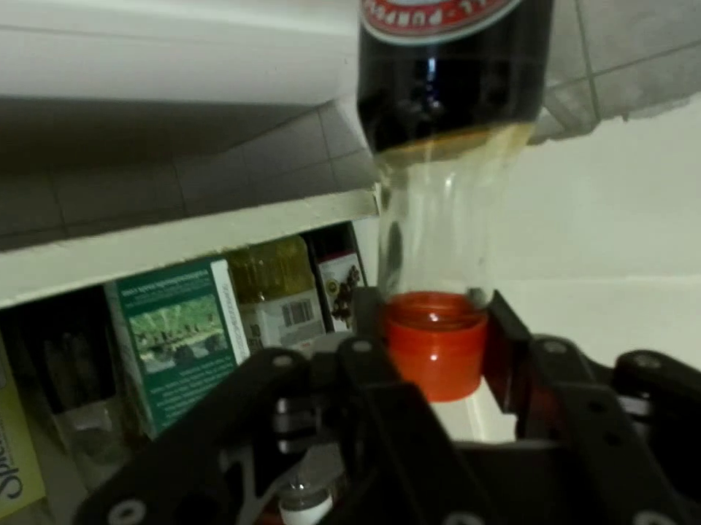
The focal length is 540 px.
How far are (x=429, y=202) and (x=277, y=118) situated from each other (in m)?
0.345

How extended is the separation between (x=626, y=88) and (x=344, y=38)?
0.582 ft

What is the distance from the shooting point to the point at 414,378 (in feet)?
0.470

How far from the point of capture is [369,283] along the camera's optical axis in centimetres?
46.9

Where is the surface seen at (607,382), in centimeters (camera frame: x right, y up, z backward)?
(5.8, -2.7, -12.4)

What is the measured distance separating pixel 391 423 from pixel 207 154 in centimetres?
51.7

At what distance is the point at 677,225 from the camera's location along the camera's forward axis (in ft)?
0.834

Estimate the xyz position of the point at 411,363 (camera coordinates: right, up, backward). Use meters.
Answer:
(0.016, -0.027, -0.142)

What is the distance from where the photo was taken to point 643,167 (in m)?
0.256

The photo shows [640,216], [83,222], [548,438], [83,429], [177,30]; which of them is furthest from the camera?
[83,222]

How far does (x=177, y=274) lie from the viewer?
31.7 centimetres

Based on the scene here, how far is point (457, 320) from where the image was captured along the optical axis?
0.144 m

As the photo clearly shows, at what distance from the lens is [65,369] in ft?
1.144

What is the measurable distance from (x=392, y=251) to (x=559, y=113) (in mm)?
266

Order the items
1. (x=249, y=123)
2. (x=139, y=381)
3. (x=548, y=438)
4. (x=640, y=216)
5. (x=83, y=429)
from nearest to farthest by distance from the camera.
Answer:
(x=548, y=438), (x=640, y=216), (x=139, y=381), (x=83, y=429), (x=249, y=123)

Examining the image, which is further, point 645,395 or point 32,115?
point 32,115

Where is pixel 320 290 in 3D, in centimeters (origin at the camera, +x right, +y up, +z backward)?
(-2.5, -2.3, -42.6)

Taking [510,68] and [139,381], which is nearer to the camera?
[510,68]

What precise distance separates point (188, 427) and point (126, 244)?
0.589ft

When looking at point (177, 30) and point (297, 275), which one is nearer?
point (177, 30)

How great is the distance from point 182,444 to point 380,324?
2.67 inches

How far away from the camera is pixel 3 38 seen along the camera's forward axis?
7.60 inches

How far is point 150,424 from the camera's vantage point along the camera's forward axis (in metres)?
0.316
